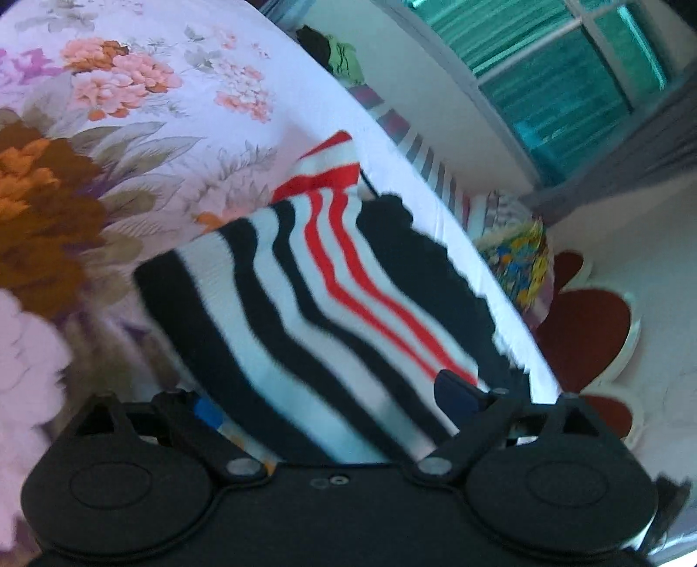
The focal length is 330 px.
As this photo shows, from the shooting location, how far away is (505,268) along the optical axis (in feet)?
3.985

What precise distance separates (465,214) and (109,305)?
1.621 m

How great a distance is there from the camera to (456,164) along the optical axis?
164.5cm

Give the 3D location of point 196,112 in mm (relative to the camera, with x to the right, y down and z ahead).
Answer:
(-104, -132, 188)

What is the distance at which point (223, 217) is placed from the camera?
17.3 centimetres

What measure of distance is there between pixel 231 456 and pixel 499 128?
6.279 ft

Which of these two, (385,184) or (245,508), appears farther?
(385,184)

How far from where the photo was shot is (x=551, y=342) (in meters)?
1.324

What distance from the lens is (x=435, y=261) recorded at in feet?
1.079

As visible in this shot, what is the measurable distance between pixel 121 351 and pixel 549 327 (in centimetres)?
171.6

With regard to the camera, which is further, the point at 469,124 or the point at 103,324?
the point at 469,124

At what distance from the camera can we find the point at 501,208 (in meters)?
1.426

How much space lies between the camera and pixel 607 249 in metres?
1.466

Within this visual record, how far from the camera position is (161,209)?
0.145 metres

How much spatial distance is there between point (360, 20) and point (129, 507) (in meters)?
1.925

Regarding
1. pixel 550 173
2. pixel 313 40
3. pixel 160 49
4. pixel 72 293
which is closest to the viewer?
pixel 72 293

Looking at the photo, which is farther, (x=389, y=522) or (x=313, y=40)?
(x=313, y=40)

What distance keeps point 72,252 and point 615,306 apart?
5.761ft

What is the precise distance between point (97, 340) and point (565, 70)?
6.998 feet

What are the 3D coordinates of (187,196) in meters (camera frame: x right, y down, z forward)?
(-0.086, -0.056, 0.160)

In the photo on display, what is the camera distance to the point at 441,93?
1.424 meters

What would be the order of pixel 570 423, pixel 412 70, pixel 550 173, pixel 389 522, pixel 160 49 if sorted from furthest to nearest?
pixel 550 173, pixel 412 70, pixel 160 49, pixel 570 423, pixel 389 522

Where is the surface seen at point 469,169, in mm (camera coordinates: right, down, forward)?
(722, -724, 1639)
